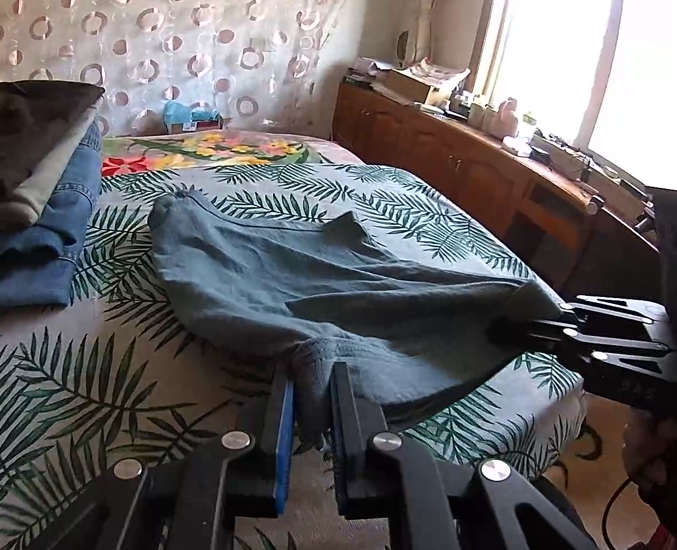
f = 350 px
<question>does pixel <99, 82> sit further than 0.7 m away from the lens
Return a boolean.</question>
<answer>true</answer>
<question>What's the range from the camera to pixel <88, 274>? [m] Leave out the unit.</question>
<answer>0.245</answer>
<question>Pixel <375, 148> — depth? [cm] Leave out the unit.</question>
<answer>198.4</answer>
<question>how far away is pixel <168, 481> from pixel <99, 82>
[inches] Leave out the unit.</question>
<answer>83.6</answer>
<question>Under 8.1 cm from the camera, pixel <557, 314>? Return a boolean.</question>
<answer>false</answer>
